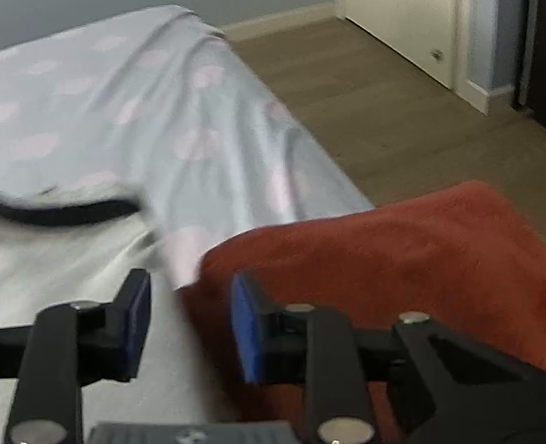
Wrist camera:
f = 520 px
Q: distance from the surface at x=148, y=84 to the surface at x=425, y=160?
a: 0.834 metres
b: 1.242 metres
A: a
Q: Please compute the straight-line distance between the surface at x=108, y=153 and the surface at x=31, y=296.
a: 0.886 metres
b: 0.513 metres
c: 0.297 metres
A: b
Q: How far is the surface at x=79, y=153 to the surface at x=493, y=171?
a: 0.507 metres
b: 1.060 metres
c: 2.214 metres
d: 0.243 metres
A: b
